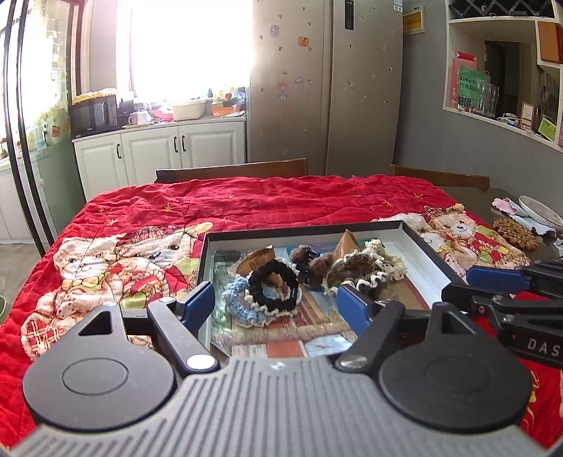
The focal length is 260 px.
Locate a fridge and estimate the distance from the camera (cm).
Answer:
(327, 88), 129.3 cm

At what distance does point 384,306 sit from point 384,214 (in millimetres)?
442

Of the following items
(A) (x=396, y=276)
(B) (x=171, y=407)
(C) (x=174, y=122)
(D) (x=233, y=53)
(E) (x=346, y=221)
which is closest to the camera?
(B) (x=171, y=407)

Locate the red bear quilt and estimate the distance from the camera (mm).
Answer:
[246, 204], 523 mm

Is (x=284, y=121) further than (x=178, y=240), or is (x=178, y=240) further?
(x=284, y=121)

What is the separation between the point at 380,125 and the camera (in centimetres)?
143.0

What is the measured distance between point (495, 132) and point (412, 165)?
65.4 cm

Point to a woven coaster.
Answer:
(515, 233)

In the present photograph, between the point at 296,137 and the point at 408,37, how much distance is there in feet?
3.39

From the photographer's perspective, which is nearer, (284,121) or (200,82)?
(284,121)

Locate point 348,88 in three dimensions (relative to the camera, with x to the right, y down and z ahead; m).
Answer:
(0.397, -0.765, 1.303)

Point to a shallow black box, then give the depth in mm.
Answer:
(422,246), 358 mm

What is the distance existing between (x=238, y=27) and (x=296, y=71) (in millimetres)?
996

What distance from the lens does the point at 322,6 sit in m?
1.05

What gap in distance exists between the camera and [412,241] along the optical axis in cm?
38.1

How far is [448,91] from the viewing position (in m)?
1.03

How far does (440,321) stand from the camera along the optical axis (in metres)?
0.07

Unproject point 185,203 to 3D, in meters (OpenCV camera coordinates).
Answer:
(-0.192, -0.041, 0.518)

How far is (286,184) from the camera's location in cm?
62.1

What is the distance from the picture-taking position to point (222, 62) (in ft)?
5.92

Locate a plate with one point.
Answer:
(542, 210)

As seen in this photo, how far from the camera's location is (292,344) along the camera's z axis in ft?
0.81
